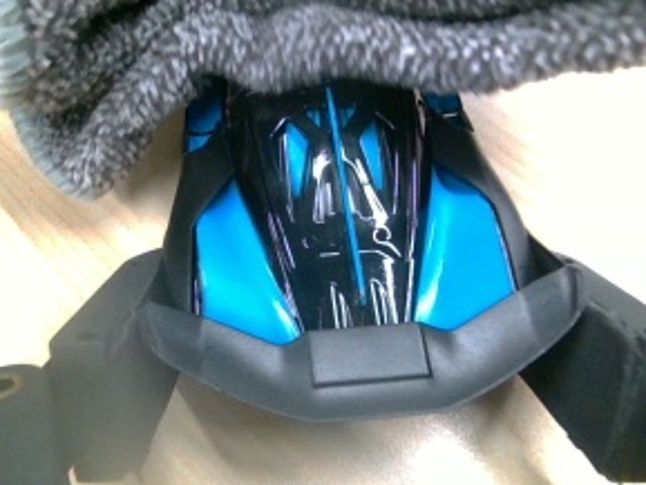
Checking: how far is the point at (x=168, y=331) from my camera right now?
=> approximately 6.2 cm
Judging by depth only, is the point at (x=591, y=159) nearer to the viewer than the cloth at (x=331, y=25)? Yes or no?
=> no
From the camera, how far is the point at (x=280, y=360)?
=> approximately 6.0 cm
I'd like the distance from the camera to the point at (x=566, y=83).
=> approximately 14.7 cm
